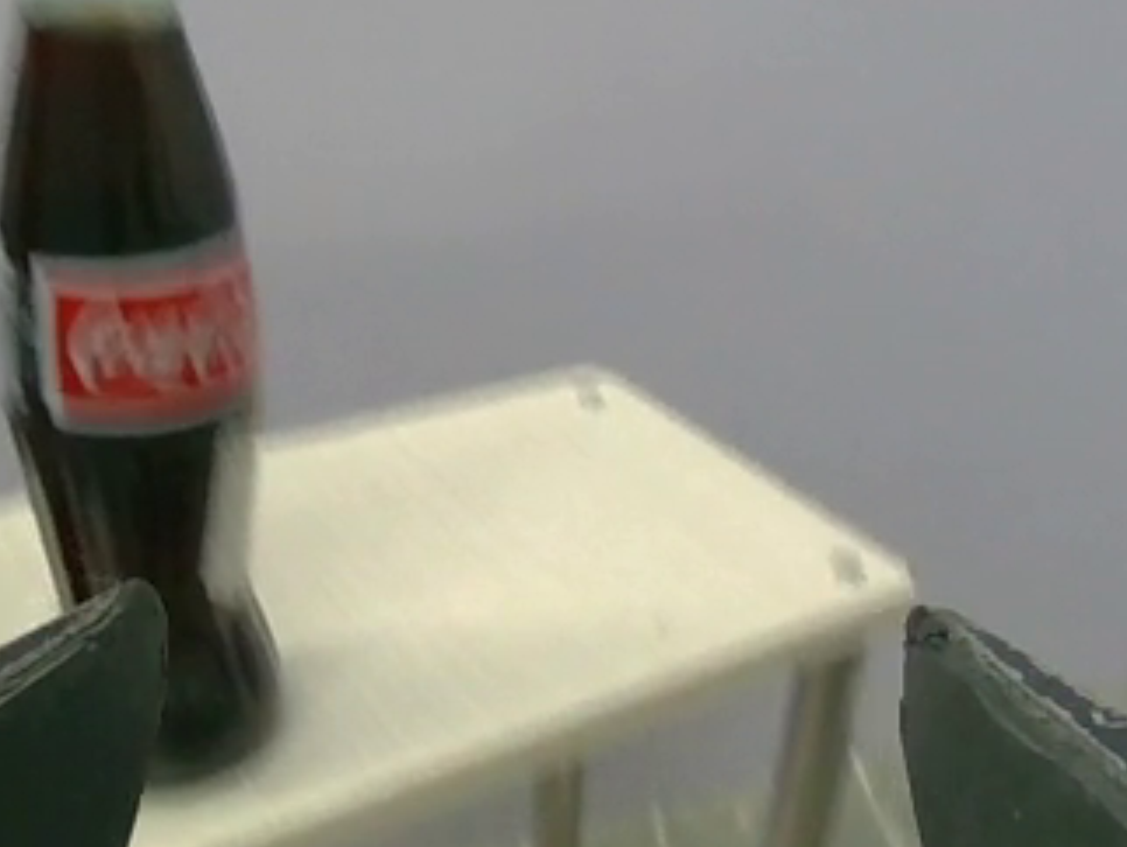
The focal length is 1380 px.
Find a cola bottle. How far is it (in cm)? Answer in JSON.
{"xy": [134, 372], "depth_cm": 30.3}
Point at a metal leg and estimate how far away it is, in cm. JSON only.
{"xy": [817, 740], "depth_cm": 50.5}
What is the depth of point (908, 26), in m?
0.702
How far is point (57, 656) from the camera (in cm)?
12.3
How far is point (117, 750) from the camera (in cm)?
13.5
